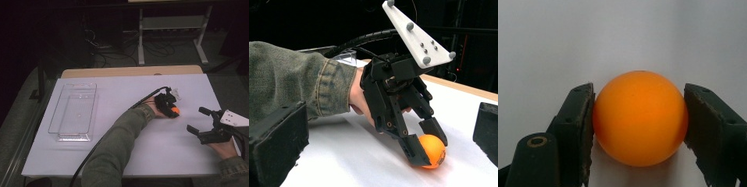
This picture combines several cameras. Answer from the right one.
Q: How wide is the ball at x=640, y=118, for grasping purposes in centimetres? Round it. Digits only.
A: 3
Q: the depth at the ball at x=640, y=118 in centimetres? Round it. Digits only.
A: 7
